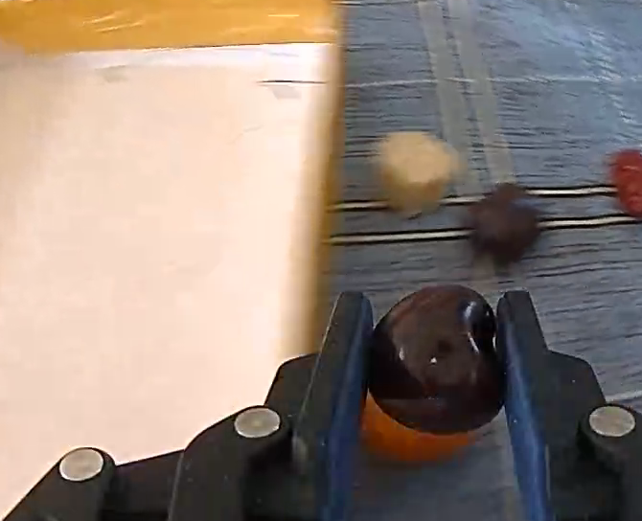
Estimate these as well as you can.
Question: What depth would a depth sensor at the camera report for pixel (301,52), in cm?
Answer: 26.6 centimetres

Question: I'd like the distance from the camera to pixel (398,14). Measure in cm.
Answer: 28.9 centimetres

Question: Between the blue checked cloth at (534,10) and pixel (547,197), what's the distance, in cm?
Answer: 12.4 centimetres

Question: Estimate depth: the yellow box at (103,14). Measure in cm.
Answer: 26.2 centimetres

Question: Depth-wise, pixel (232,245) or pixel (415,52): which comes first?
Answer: Pixel (232,245)

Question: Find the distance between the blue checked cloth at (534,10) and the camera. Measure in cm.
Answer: 27.5 centimetres

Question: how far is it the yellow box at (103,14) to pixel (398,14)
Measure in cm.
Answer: 15.5 centimetres

